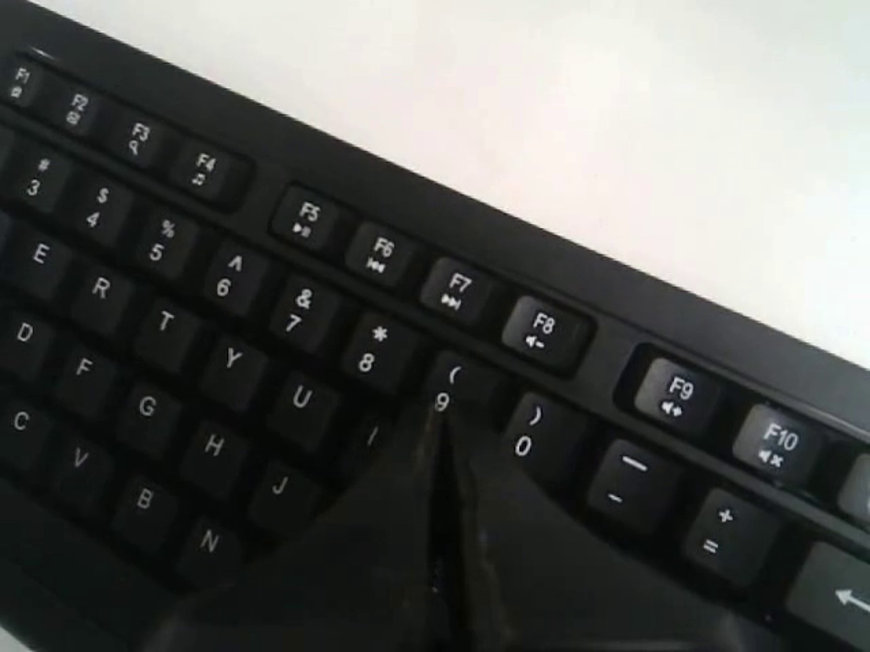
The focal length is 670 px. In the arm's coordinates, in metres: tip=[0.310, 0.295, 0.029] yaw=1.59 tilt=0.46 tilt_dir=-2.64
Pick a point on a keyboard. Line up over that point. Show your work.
Keyboard: pixel (234, 291)
Going straight down, the gripper lands at: (460, 464)
Error right in the picture ≈ -0.053 m
Error up in the picture ≈ 0.036 m
Picture right, in the arm's axes = (cos(yaw), sin(yaw)) = (cos(1.59), sin(1.59)) = (-0.019, 1.000)
Picture up, in the arm's axes = (-sin(yaw), cos(yaw)) = (-1.000, -0.019)
Move = error right · picture right + error up · picture up = -0.053 · (-0.019, 1.000) + 0.036 · (-1.000, -0.019) = (-0.035, -0.054) m
New position = tip + move = (0.310, 0.295) + (-0.035, -0.054) = (0.275, 0.241) m
Length of the move = √((-0.035)² + (-0.054)²) = 0.064 m
Lined up before the move (within 0.02 m)? 0.064 ≥ 0.02, so no
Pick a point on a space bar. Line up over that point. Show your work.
Space bar: pixel (49, 549)
Going straight down, the gripper lands at: (460, 464)
Error right in the picture ≈ -0.100 m
Error up in the picture ≈ -0.026 m
Picture right, in the arm's axes = (cos(yaw), sin(yaw)) = (cos(1.59), sin(1.59)) = (-0.019, 1.000)
Picture up, in the arm's axes = (-sin(yaw), cos(yaw)) = (-1.000, -0.019)
Move = error right · picture right + error up · picture up = -0.100 · (-0.019, 1.000) + (-0.026) · (-1.000, -0.019) = (0.028, -0.100) m
New position = tip + move = (0.310, 0.295) + (0.028, -0.100) = (0.338, 0.195) m
Length of the move = √(0.028² + (-0.100)²) = 0.104 m
Lined up before the move (within 0.02 m)? 0.104 ≥ 0.02, so no
